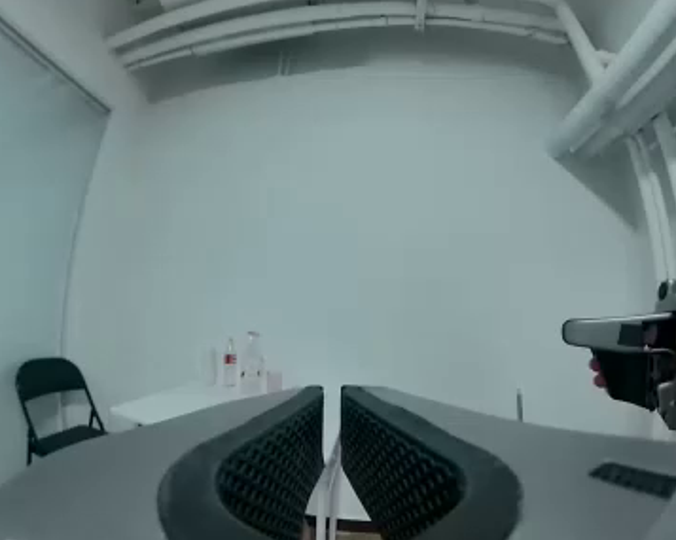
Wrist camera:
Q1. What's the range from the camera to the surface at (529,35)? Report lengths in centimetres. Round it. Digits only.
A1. 121

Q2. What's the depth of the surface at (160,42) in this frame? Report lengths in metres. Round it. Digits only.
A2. 1.35

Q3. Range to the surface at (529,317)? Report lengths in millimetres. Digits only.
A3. 1268

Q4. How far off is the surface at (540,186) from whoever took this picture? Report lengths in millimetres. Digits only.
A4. 1341

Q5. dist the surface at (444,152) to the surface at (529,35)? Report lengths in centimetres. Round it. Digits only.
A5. 98

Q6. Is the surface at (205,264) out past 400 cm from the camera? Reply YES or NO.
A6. NO

